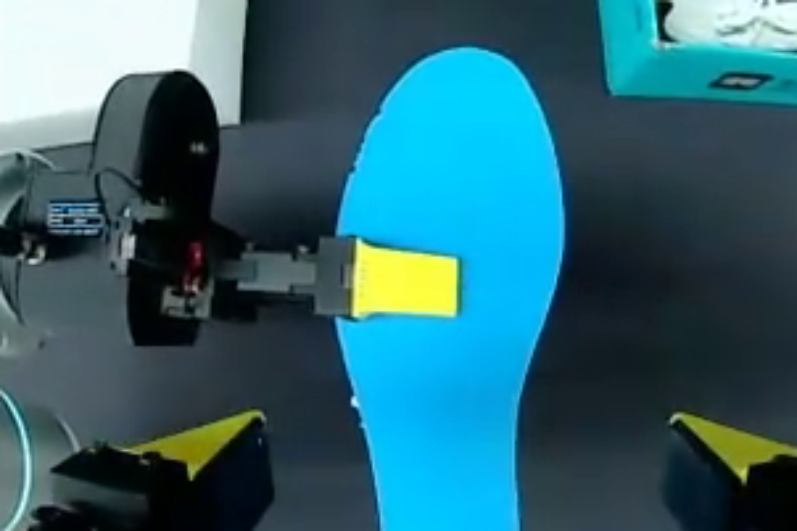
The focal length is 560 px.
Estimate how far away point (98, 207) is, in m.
0.167
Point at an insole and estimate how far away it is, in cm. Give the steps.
Position in the image: (455, 339)
Edges: (338, 341), (536, 346)
Size in the image = √((536 - 338)² + (346 - 341)²) = 198 px
True size ≈ 7.4 cm
Depth = focal length · true size / size in the image = 560 · 7.4 / 198 = 20.9 cm
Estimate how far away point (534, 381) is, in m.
0.557
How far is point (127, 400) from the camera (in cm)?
54.3
